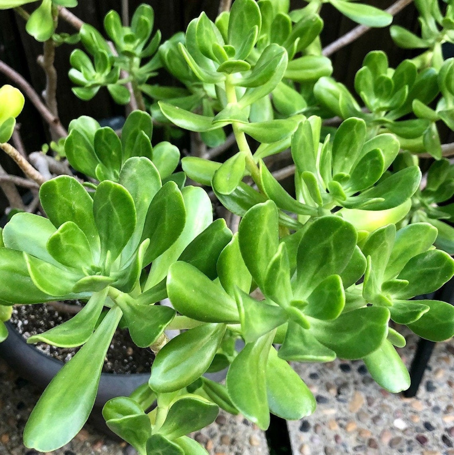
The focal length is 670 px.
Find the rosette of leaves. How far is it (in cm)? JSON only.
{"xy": [393, 100], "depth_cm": 48.6}
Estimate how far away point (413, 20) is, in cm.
68.0
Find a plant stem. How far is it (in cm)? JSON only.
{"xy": [242, 137], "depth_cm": 42.6}
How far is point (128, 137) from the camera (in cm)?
44.7
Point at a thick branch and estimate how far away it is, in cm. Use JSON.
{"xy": [49, 81], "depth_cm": 55.8}
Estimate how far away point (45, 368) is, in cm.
51.1
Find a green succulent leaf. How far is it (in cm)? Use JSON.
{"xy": [71, 392], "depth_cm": 35.5}
